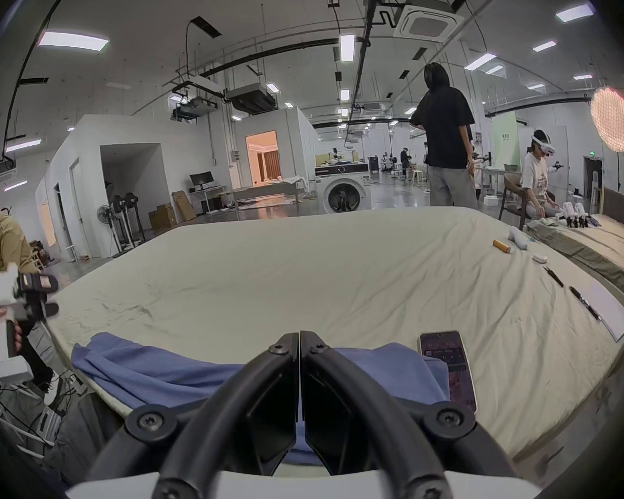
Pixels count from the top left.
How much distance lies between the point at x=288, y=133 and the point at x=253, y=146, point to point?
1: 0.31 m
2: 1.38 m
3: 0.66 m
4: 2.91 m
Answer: 2
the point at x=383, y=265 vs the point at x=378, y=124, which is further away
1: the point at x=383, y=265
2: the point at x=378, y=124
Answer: 2
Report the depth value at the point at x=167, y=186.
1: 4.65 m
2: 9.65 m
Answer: 1
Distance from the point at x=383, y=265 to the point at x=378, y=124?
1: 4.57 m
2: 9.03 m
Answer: 2
